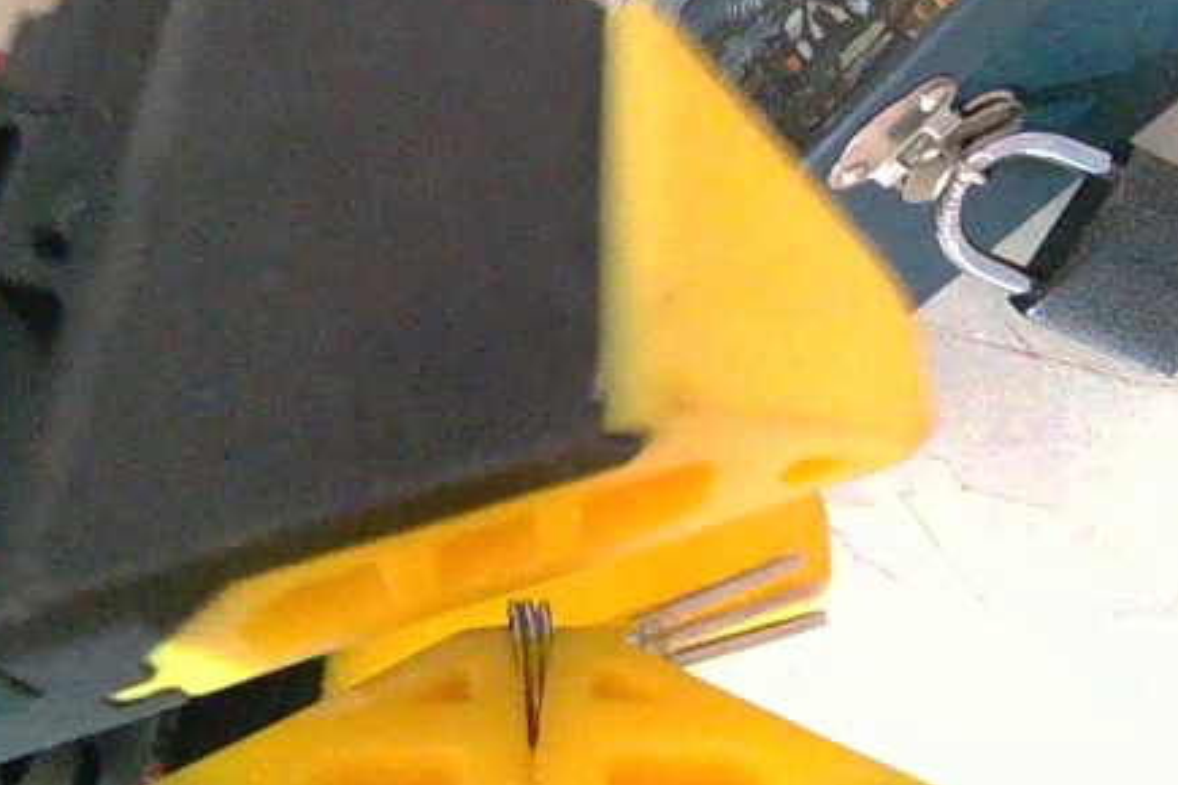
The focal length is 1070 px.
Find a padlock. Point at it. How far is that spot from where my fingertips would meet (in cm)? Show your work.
Where the fingertips would meet: pixel (532, 691), depth ≈ 9.3 cm
Padlock: pixel (1157, 253), depth ≈ 16.4 cm
Ahead = object depth - fingertip depth = 16.4 - 9.3 = 7.1 cm
Right of the fingertips ≈ 9.9 cm
Down from the fingertips ≈ -4.1 cm
Total distance = √(ahead² + right² + down²) = √(7.1² + 9.9² + (-4.1)²) = 12.9 cm
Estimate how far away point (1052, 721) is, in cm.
19.2
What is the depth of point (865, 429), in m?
0.074
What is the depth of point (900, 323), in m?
0.082
